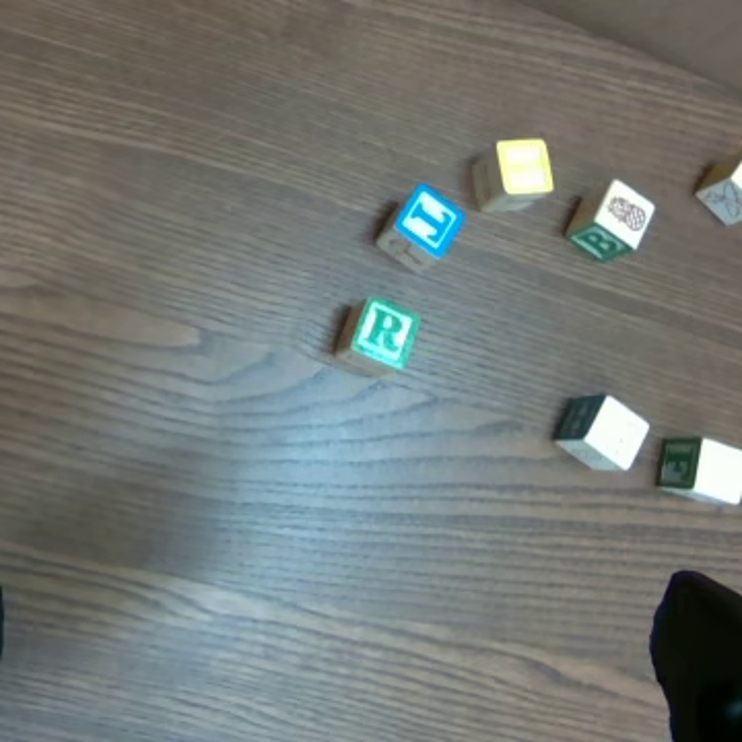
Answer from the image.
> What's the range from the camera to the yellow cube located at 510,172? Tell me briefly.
Roughly 36.0 centimeters.
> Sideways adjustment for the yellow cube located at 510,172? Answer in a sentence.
My estimate is 11.4 centimeters to the right.
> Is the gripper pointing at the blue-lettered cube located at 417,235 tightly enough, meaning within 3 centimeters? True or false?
false
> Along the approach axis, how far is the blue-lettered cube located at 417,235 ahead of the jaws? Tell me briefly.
27.0 centimeters in the pointing direction.
